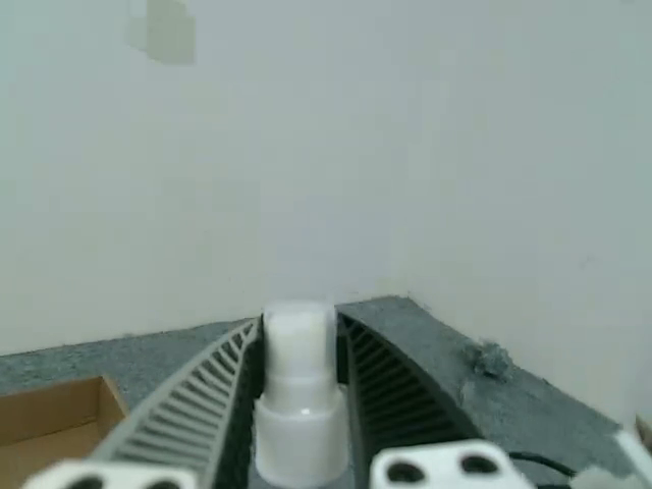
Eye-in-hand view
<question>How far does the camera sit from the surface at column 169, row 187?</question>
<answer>54.9 centimetres, roughly.</answer>
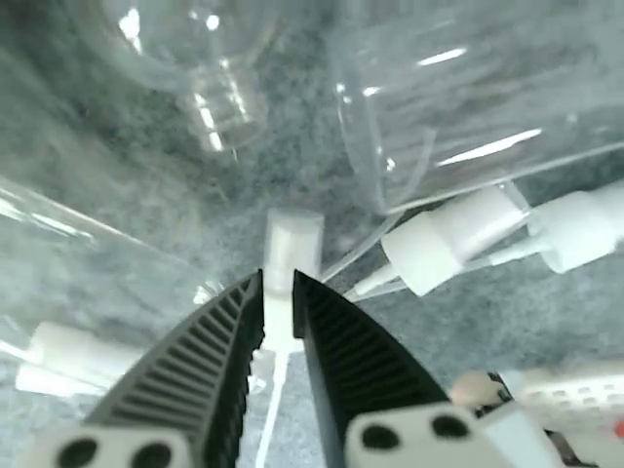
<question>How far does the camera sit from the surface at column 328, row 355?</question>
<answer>9.7 centimetres, roughly.</answer>
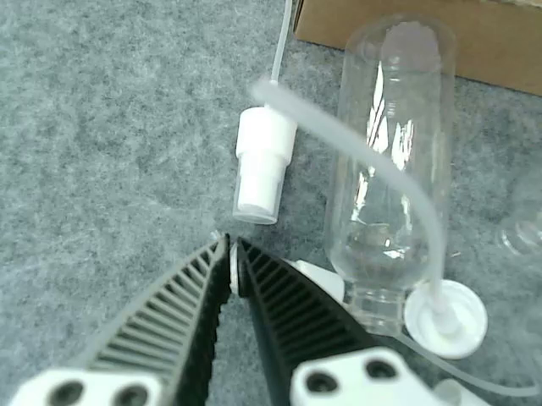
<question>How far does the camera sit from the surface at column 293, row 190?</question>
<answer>16.8 centimetres, roughly.</answer>
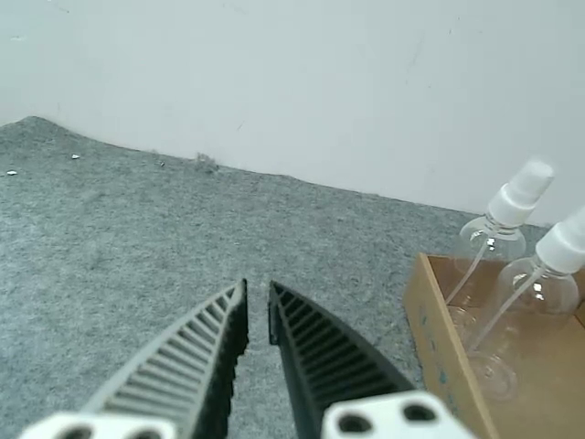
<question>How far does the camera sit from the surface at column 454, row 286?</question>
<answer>31.2 centimetres, roughly.</answer>
